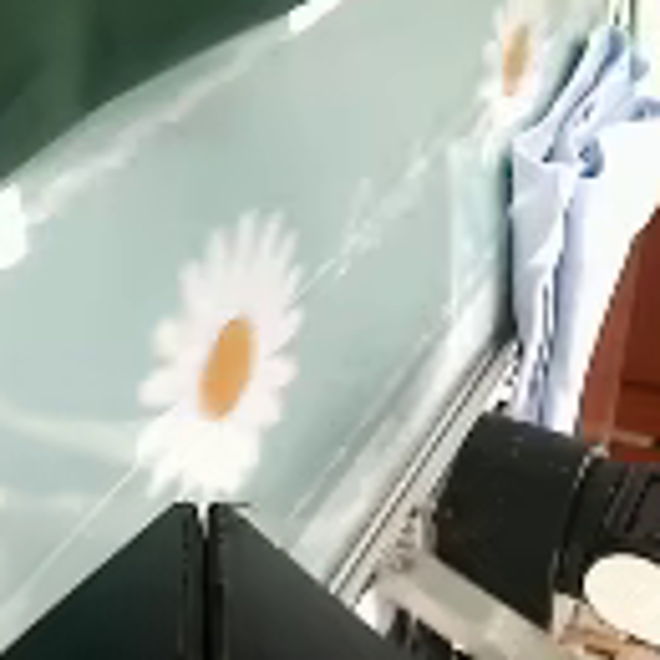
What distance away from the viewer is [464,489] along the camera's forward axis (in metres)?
0.714

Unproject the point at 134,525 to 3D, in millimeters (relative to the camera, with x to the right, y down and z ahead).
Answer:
(-67, 67, 415)

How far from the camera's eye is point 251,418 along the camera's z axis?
481 millimetres

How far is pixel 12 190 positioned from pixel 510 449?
1.522 ft

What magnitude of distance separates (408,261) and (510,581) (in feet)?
0.682

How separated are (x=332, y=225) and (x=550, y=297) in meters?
0.332

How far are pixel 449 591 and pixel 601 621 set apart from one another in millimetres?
100

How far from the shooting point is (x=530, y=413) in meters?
0.854

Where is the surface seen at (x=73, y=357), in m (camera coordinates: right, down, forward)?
(-0.076, 0.008, 0.357)

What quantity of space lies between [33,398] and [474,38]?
1.129ft

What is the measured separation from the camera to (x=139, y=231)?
37.2 centimetres

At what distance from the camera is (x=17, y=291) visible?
0.324 meters

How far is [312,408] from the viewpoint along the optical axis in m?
0.535

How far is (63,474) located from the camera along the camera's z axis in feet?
1.203

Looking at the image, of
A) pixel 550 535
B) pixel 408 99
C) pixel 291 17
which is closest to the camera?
pixel 291 17

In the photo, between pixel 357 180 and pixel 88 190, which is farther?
pixel 357 180

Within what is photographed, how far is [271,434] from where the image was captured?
0.502m

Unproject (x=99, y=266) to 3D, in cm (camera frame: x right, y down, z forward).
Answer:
(-6.8, -1.9, 35.6)

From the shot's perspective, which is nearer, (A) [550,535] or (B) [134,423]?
(B) [134,423]

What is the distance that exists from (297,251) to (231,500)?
0.102 metres

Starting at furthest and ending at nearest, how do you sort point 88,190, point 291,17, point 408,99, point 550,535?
point 550,535, point 408,99, point 291,17, point 88,190

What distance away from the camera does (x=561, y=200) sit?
0.731 meters
